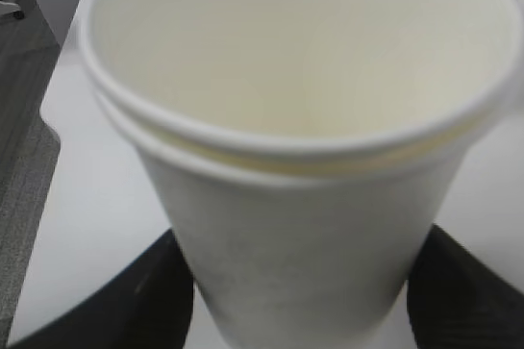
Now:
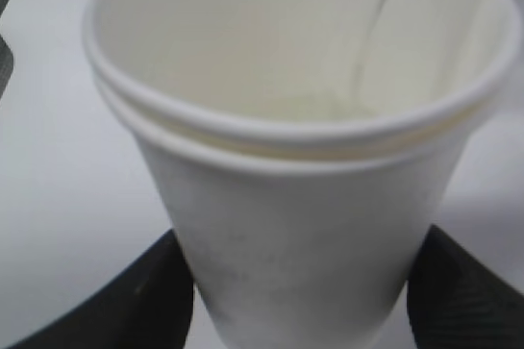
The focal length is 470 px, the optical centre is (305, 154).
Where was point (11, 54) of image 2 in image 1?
[57, 137]
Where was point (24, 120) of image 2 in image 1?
[80, 188]
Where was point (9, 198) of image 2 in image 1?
[78, 254]
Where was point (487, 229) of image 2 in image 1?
[513, 214]
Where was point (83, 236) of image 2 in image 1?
hidden
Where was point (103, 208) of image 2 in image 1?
hidden
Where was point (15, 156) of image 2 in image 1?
[78, 218]
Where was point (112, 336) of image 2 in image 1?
on the gripper
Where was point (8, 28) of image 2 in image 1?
[50, 117]
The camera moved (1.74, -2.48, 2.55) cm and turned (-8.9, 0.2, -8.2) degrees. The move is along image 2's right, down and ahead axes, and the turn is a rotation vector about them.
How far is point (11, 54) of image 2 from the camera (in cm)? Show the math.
Same point in image 1: (57, 137)
Lens distortion: small
Without the rotation = (57, 137) rotated by (8.9, -0.2, 8.2) degrees = (59, 26)
Shift in x = 59 - 11 = 48 px
Pixels from centre = 59 - 305 = -246 px
Depth = (focal length * move right - pixels from centre * move ahead) / shift = (470 * 1.74 - (-246) * 2.55) / 48 = (817.8 - (-627.3)) / 48 = 1445.1 / 48 = 30.1 cm
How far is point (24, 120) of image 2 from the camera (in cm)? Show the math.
Same point in image 1: (80, 188)
Lens distortion: small
Without the rotation = (80, 188) rotated by (8.9, -0.2, 8.2) degrees = (79, 82)
Shift in x = 79 - 24 = 55 px
Pixels from centre = 79 - 305 = -226 px
Depth = (focal length * move right - pixels from centre * move ahead) / shift = (470 * 1.74 - (-226) * 2.55) / 55 = (817.8 - (-576.3)) / 55 = 1394.1 / 55 = 25.3 cm
